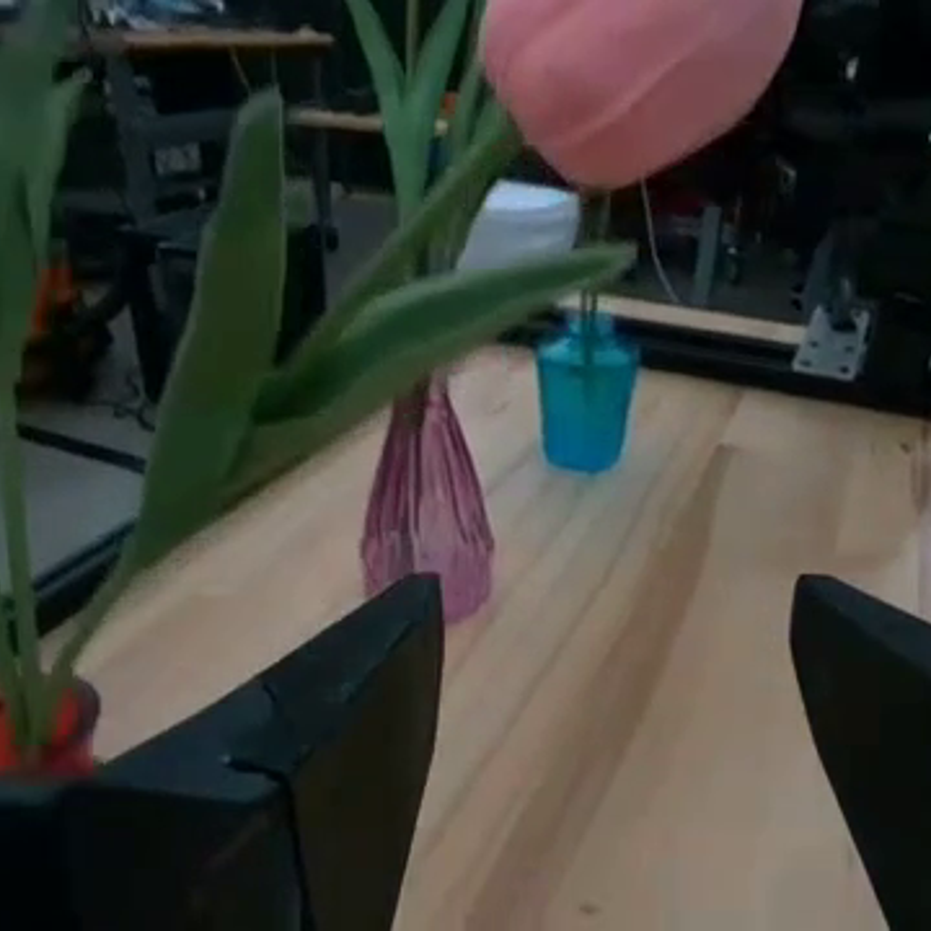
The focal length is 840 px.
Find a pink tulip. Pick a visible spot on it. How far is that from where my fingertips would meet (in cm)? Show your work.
Where the fingertips would meet: pixel (631, 619), depth ≈ 11.0 cm
Pink tulip: pixel (627, 76), depth ≈ 11.2 cm
Forward = object depth - fingertip depth = 11.2 - 11.0 = 0.2 cm
Right of the fingertips ≈ 0.0 cm
Down from the fingertips ≈ -7.2 cm
Total distance = √(forward² + right² + down²) = √(0.2² + 0.0² + (-7.2)²) = 7.2 cm
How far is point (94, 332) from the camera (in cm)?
258.6
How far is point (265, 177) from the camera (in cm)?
11.8
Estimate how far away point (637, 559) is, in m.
0.469
